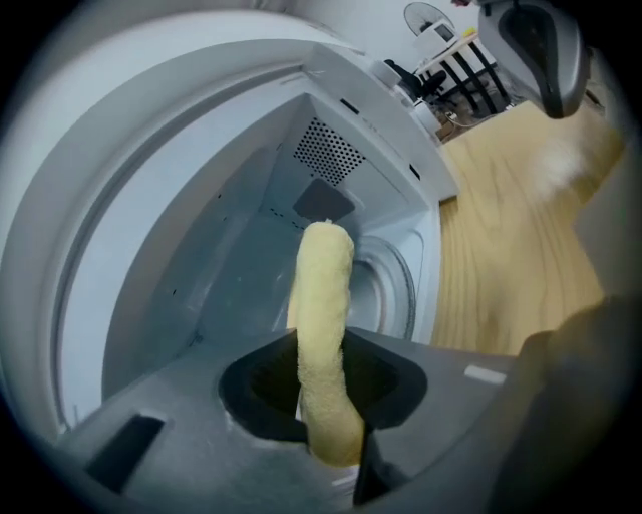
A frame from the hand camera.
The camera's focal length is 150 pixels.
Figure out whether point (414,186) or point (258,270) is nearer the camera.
point (414,186)
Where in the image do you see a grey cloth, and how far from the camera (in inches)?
no grey cloth visible
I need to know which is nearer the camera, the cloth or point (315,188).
the cloth
